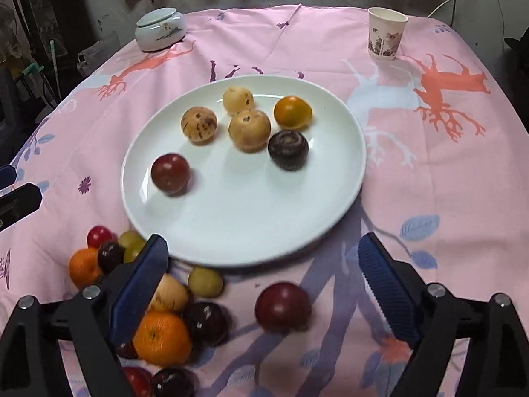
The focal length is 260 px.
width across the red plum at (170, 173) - 4.2cm
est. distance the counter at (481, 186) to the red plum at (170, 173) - 32.6cm
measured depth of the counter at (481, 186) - 21.1cm
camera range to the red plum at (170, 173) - 24.0cm
